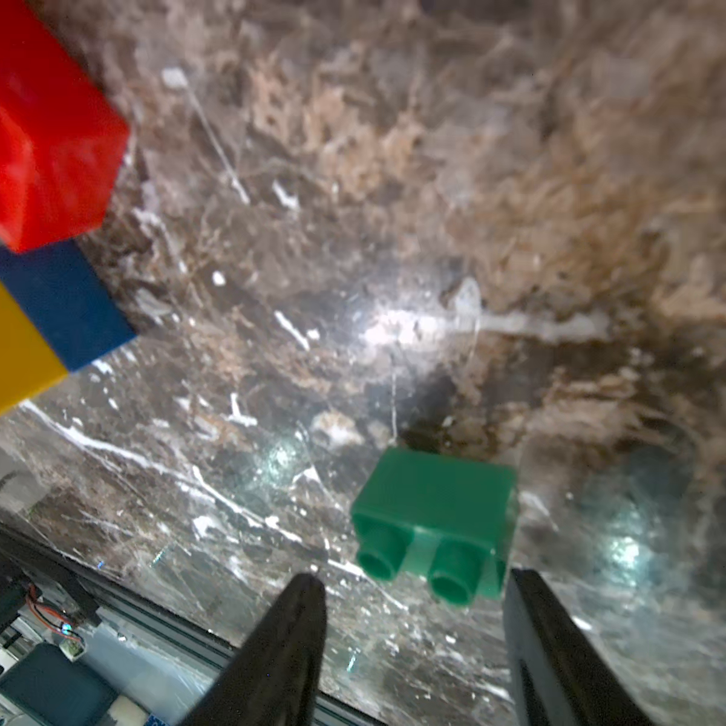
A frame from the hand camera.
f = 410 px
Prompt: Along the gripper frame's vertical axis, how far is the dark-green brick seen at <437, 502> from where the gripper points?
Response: 26 millimetres up

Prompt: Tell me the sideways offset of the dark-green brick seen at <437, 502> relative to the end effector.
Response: 4 millimetres right

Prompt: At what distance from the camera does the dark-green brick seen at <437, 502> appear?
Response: approximately 84 millimetres

